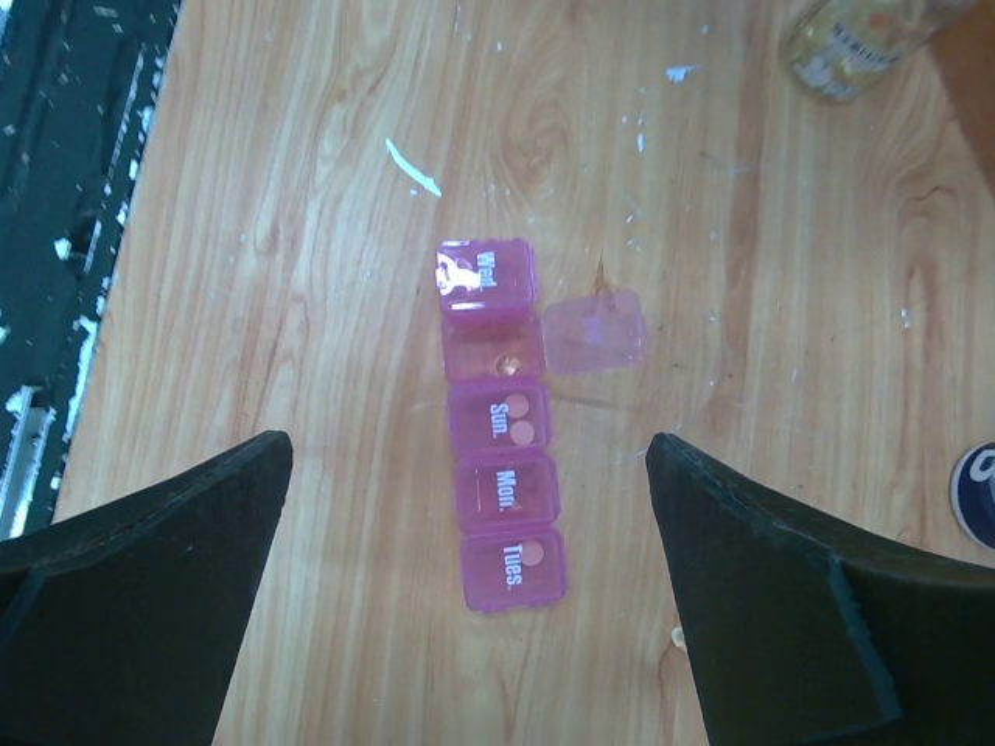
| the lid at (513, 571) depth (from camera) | 22.6 centimeters |
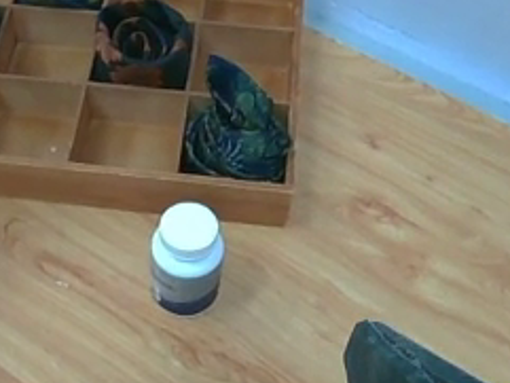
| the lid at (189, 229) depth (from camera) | 54.9 centimeters |
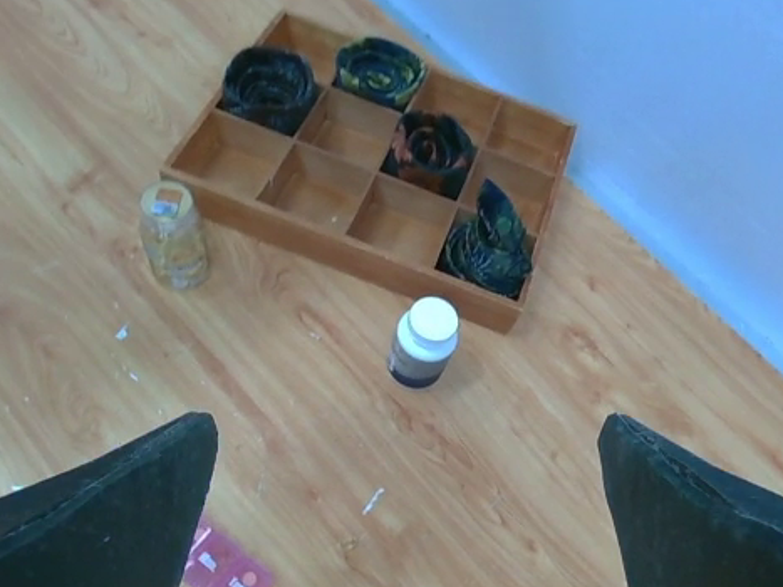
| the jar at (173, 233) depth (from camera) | 51.4 centimeters |
